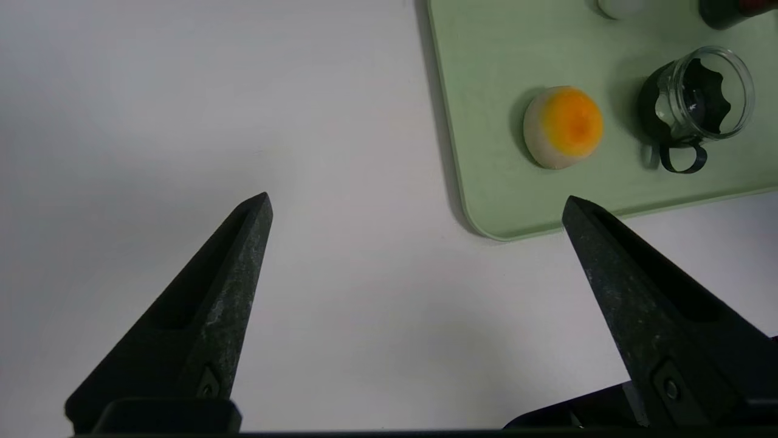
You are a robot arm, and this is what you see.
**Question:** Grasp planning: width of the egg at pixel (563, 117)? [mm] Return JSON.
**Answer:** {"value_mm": 62}

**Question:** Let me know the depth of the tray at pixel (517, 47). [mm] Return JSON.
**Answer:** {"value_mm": 329}

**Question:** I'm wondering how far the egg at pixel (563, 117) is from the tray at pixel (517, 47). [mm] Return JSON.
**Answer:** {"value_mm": 78}

